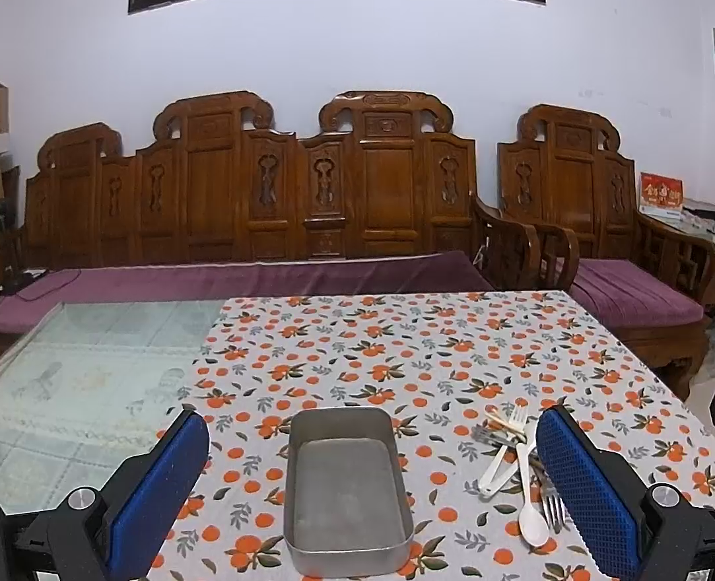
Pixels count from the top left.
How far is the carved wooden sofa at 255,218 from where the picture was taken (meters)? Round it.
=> Maybe 1.53 m.
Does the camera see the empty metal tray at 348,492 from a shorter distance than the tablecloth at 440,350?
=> Yep.
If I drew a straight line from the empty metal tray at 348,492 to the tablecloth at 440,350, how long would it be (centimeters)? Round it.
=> About 35 cm, straight-line.
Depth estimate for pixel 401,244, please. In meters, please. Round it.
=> Somewhere near 1.55 m.
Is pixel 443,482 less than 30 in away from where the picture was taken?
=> Yep.
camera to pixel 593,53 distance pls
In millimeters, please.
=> 1366 mm or so.
